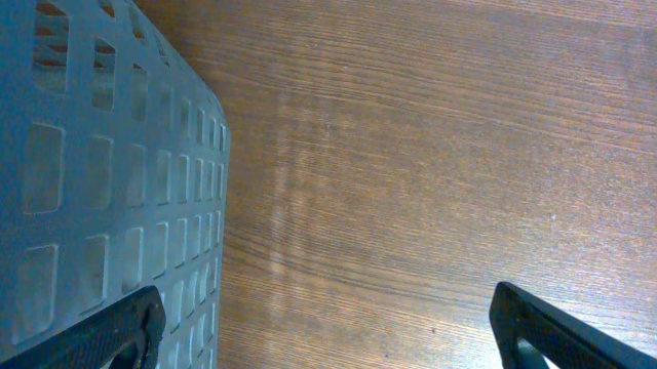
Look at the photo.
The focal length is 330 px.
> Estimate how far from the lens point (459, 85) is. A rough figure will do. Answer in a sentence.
The distance from the camera to point (459, 85) is 30 cm.
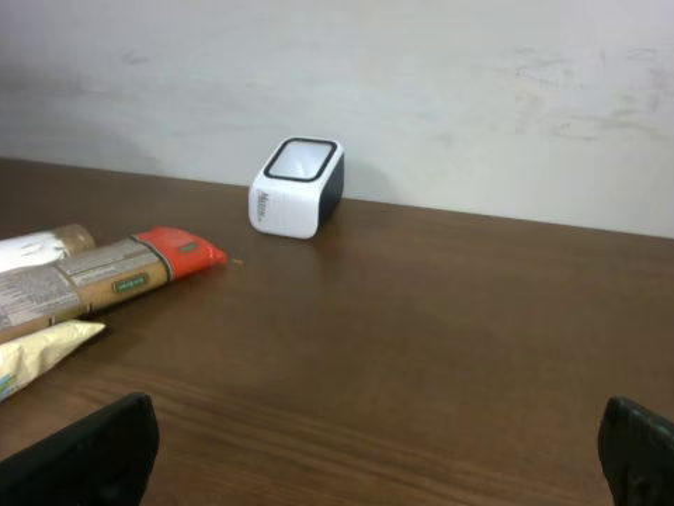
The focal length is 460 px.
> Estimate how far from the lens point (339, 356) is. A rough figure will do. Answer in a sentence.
The distance from the camera to point (339, 356) is 37 cm.
